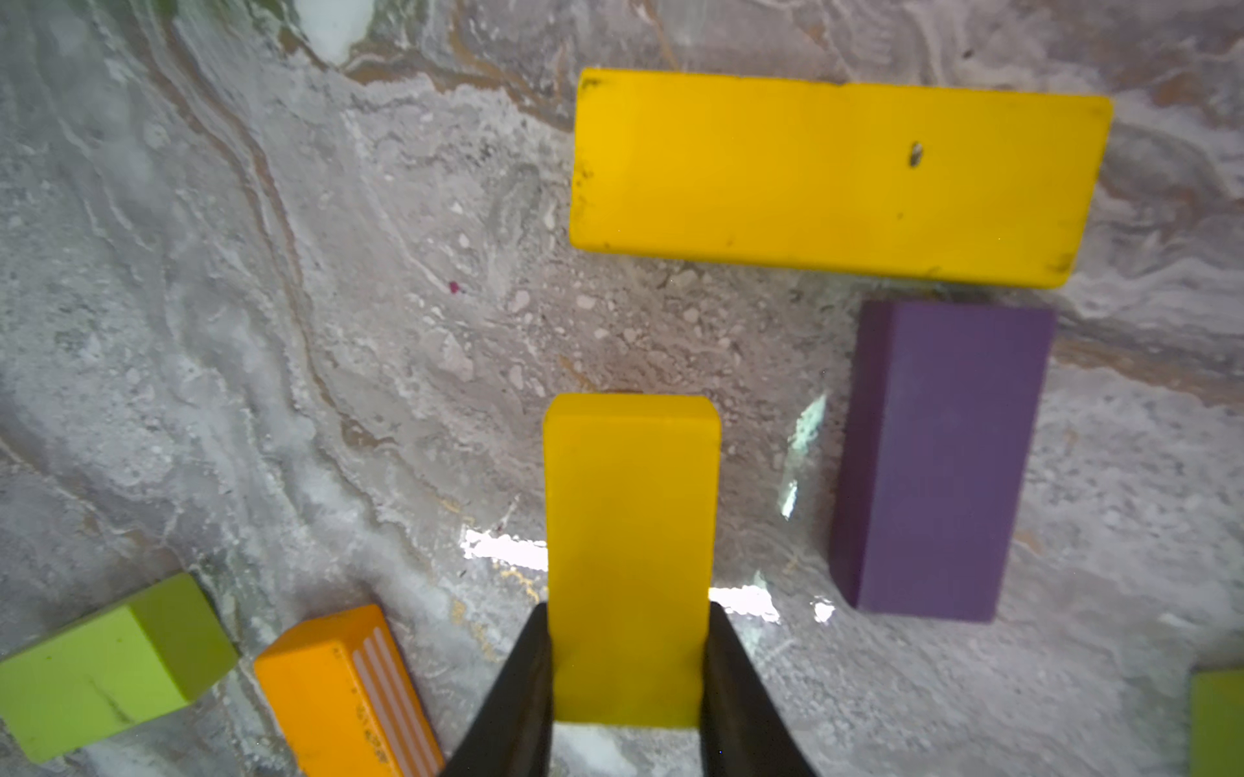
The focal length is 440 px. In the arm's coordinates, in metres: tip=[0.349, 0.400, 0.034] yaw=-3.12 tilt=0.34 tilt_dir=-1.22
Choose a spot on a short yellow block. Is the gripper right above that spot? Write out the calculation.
Short yellow block: at (629, 512)
Going straight down, the gripper lands at: (625, 630)
Offset right in the image: about 0.003 m
Offset up in the image: about 0.032 m
Image right, in the arm's axes = (cos(yaw), sin(yaw)) = (cos(-3.12), sin(-3.12)) = (-1.000, -0.022)
Image up, in the arm's axes = (-sin(yaw), cos(yaw)) = (0.022, -1.000)
Move = offset right * image right + offset up * image up = 0.003 * (-1.000, -0.022) + 0.032 * (0.022, -1.000) = (-0.002, -0.032) m
Goal = tip + move = (0.349, 0.400) + (-0.002, -0.032) = (0.347, 0.368) m
Distance to move = sqrt((-0.002)^2 + (-0.032)^2) = 0.032 m
Lined up (within 0.02 m)? 0.032 >= 0.02, so no
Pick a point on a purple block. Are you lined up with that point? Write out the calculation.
Purple block: at (943, 457)
Going straight down, the gripper lands at: (625, 630)
Offset right in the image: about 0.061 m
Offset up in the image: about 0.039 m
Image right, in the arm's axes = (cos(yaw), sin(yaw)) = (cos(-3.12), sin(-3.12)) = (-1.000, -0.022)
Image up, in the arm's axes = (-sin(yaw), cos(yaw)) = (0.022, -1.000)
Move = offset right * image right + offset up * image up = 0.061 * (-1.000, -0.022) + 0.039 * (0.022, -1.000) = (-0.060, -0.040) m
Goal = tip + move = (0.349, 0.400) + (-0.060, -0.040) = (0.289, 0.360) m
Distance to move = sqrt((-0.060)^2 + (-0.040)^2) = 0.072 m
Lined up (within 0.02 m)? 0.072 >= 0.02, so no
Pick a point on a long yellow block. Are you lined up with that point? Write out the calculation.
Long yellow block: at (834, 179)
Going straight down, the gripper lands at: (625, 630)
Offset right in the image: about 0.037 m
Offset up in the image: about 0.086 m
Image right, in the arm's axes = (cos(yaw), sin(yaw)) = (cos(-3.12), sin(-3.12)) = (-1.000, -0.022)
Image up, in the arm's axes = (-sin(yaw), cos(yaw)) = (0.022, -1.000)
Move = offset right * image right + offset up * image up = 0.037 * (-1.000, -0.022) + 0.086 * (0.022, -1.000) = (-0.035, -0.087) m
Goal = tip + move = (0.349, 0.400) + (-0.035, -0.087) = (0.314, 0.313) m
Distance to move = sqrt((-0.035)^2 + (-0.087)^2) = 0.094 m
Lined up (within 0.02 m)? 0.094 >= 0.02, so no
